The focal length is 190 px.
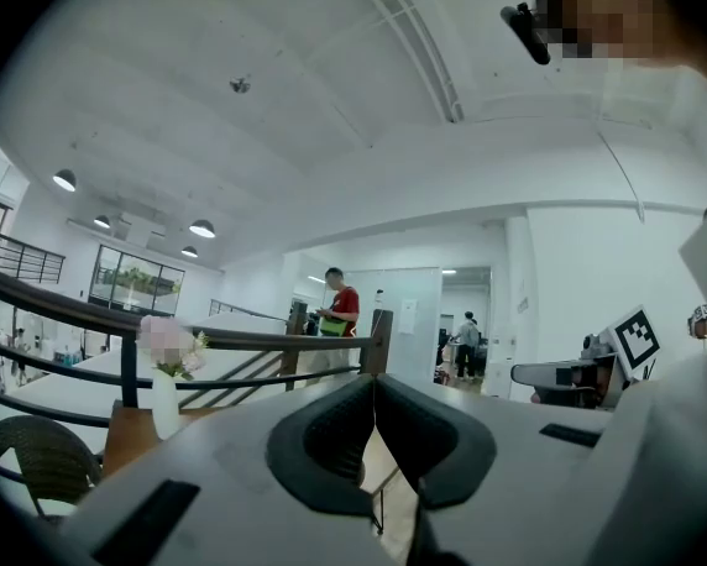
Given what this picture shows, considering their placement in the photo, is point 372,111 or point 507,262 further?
point 507,262

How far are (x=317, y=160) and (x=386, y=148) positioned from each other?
1263 mm

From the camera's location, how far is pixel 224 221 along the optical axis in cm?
441.8

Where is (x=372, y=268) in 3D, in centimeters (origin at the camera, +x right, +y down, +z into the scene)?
(42.3, -31.7, 411.3)

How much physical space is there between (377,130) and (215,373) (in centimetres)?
356.0

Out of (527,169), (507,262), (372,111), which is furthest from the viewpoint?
(507,262)

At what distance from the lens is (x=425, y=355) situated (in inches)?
117.62

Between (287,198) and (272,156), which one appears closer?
(272,156)

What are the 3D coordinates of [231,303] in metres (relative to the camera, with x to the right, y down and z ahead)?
(-3.325, 0.552, 4.666)

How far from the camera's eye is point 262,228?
147.27 inches

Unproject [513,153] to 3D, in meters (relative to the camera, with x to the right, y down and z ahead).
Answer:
(1.398, -1.168, 1.115)

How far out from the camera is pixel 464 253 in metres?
2.993

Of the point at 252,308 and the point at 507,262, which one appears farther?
the point at 252,308

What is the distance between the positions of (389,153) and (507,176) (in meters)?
1.427

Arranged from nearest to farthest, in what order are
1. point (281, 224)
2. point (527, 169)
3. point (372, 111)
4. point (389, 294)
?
point (527, 169) → point (372, 111) → point (281, 224) → point (389, 294)

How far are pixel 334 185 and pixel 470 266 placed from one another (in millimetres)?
2601

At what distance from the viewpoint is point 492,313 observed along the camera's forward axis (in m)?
2.524

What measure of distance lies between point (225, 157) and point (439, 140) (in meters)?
3.409

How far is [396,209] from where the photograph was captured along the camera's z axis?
1790mm

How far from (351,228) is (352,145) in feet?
4.601

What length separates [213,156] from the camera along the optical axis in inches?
100.43

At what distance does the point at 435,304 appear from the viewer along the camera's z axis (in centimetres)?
310.9

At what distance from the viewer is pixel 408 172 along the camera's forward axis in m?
1.806
